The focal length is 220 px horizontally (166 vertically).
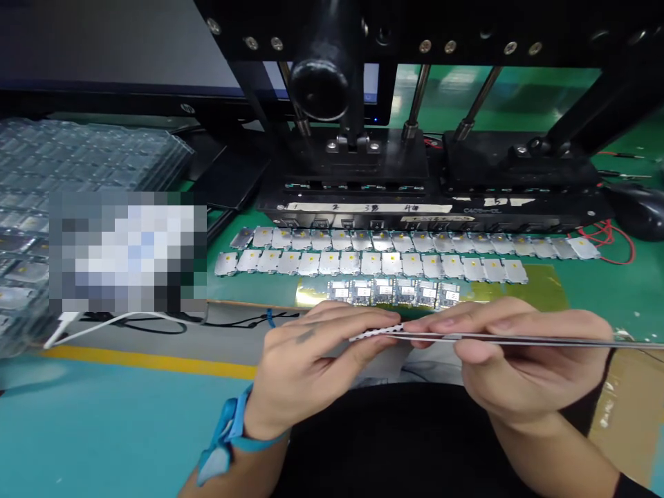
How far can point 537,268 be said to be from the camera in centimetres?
20.6

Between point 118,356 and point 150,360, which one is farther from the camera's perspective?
point 118,356

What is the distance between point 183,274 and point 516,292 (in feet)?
1.248

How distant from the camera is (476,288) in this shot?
20.8 centimetres

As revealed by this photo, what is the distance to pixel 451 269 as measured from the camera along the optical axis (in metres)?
0.218

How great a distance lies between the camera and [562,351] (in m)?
0.089

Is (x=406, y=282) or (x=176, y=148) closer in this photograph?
(x=406, y=282)

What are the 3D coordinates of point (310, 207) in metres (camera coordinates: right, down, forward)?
(-0.020, -0.055, 0.221)

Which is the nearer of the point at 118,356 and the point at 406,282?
the point at 406,282

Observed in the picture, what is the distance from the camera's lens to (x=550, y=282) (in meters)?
0.198

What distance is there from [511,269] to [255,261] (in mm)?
283

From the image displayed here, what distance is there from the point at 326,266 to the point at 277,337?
106 millimetres

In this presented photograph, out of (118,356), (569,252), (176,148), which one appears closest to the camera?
(569,252)

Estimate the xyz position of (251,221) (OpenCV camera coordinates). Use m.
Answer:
(-0.096, -0.045, 0.284)

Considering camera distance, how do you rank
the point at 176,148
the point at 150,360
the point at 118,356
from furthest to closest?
the point at 118,356
the point at 150,360
the point at 176,148

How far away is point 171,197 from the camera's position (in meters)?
0.282

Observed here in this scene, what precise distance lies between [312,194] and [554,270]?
0.937 feet

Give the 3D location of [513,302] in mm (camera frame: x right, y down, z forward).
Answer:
(100, 40, 105)

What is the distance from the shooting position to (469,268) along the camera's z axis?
0.709ft

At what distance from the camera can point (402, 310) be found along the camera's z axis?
0.206 metres

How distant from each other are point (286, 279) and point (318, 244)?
0.062 metres

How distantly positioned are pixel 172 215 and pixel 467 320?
1.065ft

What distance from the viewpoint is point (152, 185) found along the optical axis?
298 millimetres
